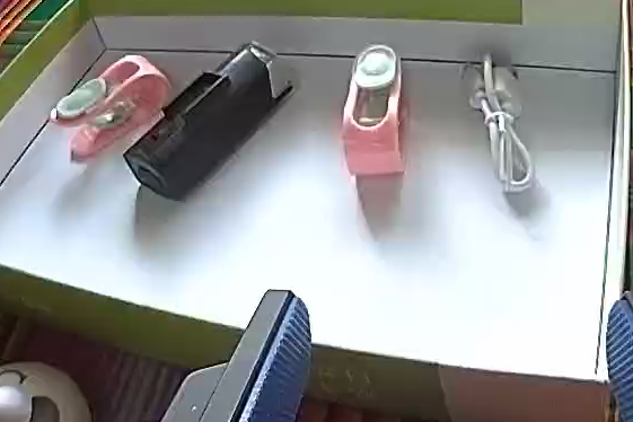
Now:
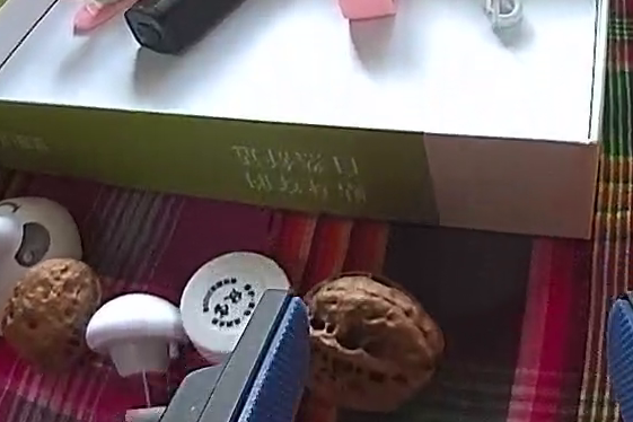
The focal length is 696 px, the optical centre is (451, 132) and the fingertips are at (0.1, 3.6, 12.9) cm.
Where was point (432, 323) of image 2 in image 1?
out of view
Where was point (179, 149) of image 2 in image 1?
[183, 322]
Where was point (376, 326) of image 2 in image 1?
out of view
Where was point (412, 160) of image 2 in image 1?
[426, 381]
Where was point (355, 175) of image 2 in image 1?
[367, 384]
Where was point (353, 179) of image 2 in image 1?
[365, 387]
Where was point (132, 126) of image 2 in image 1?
[135, 303]
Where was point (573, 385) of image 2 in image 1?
out of view
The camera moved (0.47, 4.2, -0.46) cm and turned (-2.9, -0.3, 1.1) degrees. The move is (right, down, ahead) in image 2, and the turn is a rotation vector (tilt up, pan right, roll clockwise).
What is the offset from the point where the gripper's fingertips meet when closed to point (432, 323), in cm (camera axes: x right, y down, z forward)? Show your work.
In image 1: out of view, so can't triangulate
Estimated depth ≈ 14.2 cm
Right of the camera = (x - centre x) · depth / focal length = (432 - 451) · 14.2 / 696 = -0.4 cm
Down from the camera = (y - centre y) · depth / focal length = (323 - 132) · 14.2 / 696 = 3.9 cm
From the fingertips = (right, down, depth) - fingertips = (-0.4, 3.9, 14.2) - (0.1, 3.6, 12.9) = (-0.5, 0.3, 1.3) cm
If I closed now, would that point be between the fingertips? maybe
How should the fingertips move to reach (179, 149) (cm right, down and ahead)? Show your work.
In image 1: (183, 322)
Lens distortion: too large to triangulate
Estimated depth ≈ 17.2 cm
Right of the camera ≈ -7.1 cm
Down from the camera ≈ 0.4 cm
From the fingertips = (right, down, depth) - fingertips = (-7.1, 0.4, 17.2) - (0.1, 3.6, 12.9) = (-7.2, -3.2, 4.3) cm
If I closed now, would that point be between the fingertips? no
